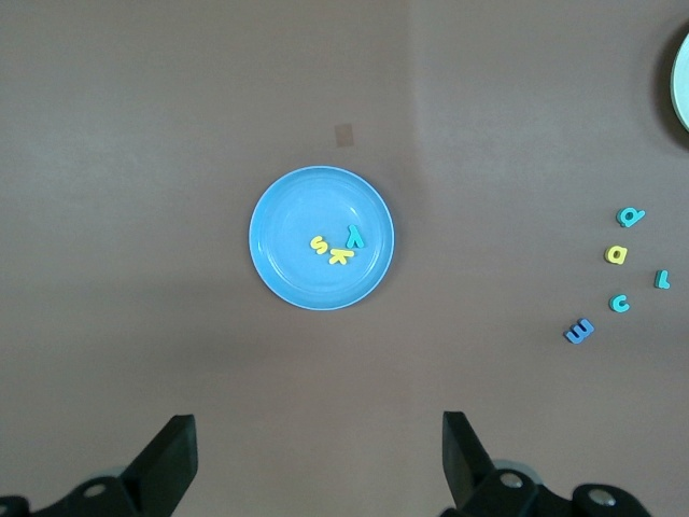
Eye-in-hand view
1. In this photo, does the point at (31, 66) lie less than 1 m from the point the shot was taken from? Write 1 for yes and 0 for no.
1
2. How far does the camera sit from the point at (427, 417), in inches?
Roughly 24.8 in from the viewpoint.
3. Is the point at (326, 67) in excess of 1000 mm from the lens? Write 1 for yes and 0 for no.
0
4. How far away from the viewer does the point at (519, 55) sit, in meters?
The depth is 0.555 m.
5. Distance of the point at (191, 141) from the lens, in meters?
0.577 m from the camera.
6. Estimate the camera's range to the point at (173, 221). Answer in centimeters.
I'd say 59.3 cm.
